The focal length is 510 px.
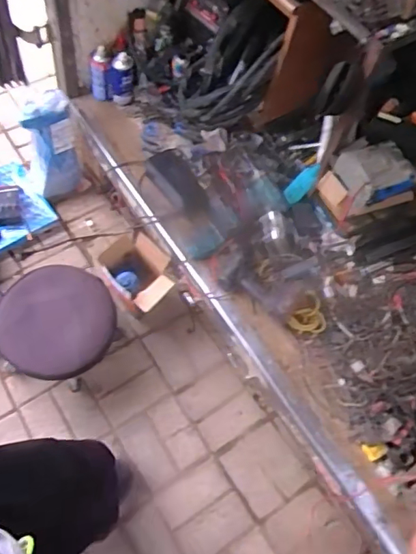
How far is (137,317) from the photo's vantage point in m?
1.566

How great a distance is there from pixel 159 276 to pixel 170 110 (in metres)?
0.497

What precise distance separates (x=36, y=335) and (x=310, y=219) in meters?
0.794

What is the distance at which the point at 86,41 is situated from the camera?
4.711 ft

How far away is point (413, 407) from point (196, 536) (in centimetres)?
62.3

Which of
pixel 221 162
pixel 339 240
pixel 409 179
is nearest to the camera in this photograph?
pixel 409 179

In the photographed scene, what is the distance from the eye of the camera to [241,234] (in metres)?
1.376

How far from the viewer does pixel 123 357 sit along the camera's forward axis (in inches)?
59.57

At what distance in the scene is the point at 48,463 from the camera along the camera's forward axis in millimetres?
774

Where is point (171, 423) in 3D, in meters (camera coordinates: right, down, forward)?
(-0.103, 0.401, 1.437)

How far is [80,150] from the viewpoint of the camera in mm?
1643

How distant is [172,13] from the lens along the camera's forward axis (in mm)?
1522

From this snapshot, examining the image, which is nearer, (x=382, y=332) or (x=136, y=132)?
(x=382, y=332)

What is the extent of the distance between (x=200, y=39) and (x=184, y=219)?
0.542 meters

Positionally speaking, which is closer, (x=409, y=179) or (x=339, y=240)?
(x=409, y=179)

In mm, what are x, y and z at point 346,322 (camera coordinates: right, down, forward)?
(337, 110, 1298)

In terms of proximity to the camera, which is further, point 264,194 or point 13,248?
point 13,248

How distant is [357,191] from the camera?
48.74 inches

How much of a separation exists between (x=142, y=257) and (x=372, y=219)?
0.632m

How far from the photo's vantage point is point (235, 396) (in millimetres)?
1493

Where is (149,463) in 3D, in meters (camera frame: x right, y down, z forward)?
(-0.156, 0.492, 1.385)

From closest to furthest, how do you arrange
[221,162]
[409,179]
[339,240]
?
[409,179] → [339,240] → [221,162]

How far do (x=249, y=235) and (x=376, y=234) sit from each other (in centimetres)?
34.1
